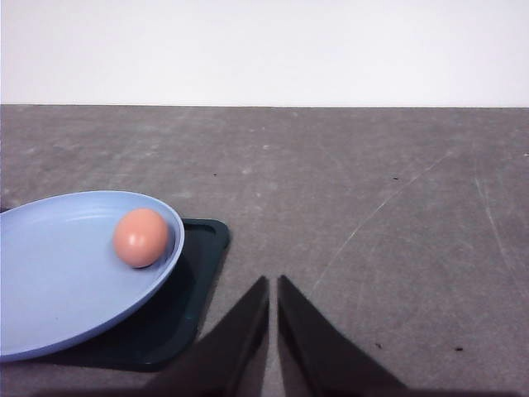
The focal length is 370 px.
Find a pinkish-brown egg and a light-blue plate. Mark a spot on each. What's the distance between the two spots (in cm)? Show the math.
Pinkish-brown egg: at (140, 233), depth ~ 29.5 cm
Light-blue plate: at (67, 289), depth ~ 29.4 cm
Gap across the image ~ 7.2 cm
Depth gap = 29.5 - 29.4 = 0.1 cm
Straight-line distance = sqrt(gap across the image**2 + depth gap**2) = sqrt(7.2**2 + 0.1**2) = 7.2 cm
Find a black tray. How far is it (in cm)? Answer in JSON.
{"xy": [144, 342], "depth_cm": 25.5}
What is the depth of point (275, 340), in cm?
11.1
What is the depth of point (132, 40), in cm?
66.8
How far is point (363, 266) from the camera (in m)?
0.321
